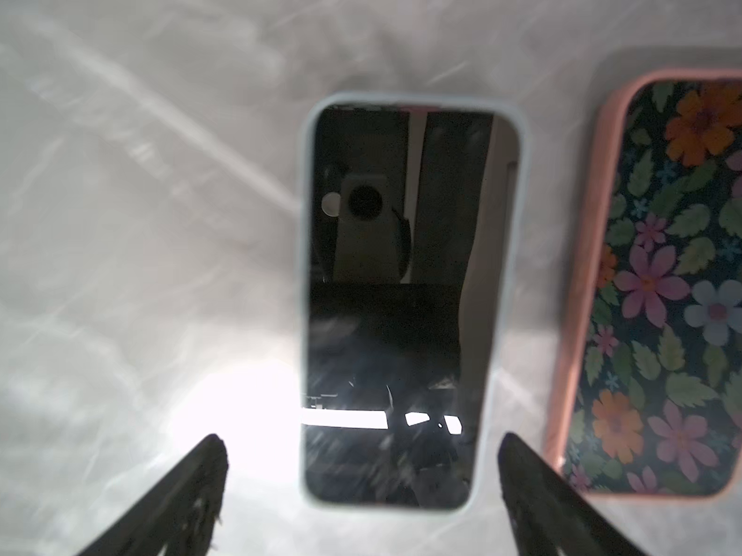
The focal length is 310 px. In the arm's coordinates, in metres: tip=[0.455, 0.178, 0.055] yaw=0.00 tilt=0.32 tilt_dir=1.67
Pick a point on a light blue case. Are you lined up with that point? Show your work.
Light blue case: at (394, 300)
Going straight down, the gripper lands at: (356, 385)
Error right in the image ≈ 0.015 m
Error up in the image ≈ 0.035 m
Image right, in the arm's axes = (cos(yaw), sin(yaw)) = (cos(0.00), sin(0.00)) = (1.000, 0.000)
Image up, in the arm's axes = (-sin(yaw), cos(yaw)) = (0.000, 1.000)
Move = error right * image right + error up * image up = 0.015 * (1.000, 0.000) + 0.035 * (0.000, 1.000) = (0.015, 0.035) m
Target = tip + move = (0.455, 0.178) + (0.015, 0.035) = (0.470, 0.213) m
Length of the move = sqrt(0.015^2 + 0.035^2) = 0.038 m
Lined up (within 0.02 m)? 0.038 >= 0.02, so no
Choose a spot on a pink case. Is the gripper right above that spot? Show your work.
Pink case: at (684, 291)
Going straight down, the gripper lands at: (356, 385)
Error right in the image ≈ 0.121 m
Error up in the image ≈ 0.040 m
Image right, in the arm's axes = (cos(yaw), sin(yaw)) = (cos(0.00), sin(0.00)) = (1.000, 0.000)
Image up, in the arm's axes = (-sin(yaw), cos(yaw)) = (0.000, 1.000)
Move = error right * image right + error up * image up = 0.121 * (1.000, 0.000) + 0.040 * (0.000, 1.000) = (0.121, 0.040) m
Target = tip + move = (0.455, 0.178) + (0.121, 0.040) = (0.576, 0.218) m
Length of the move = sqrt(0.121^2 + 0.040^2) = 0.127 m
Lined up (within 0.02 m)? 0.127 >= 0.02, so no
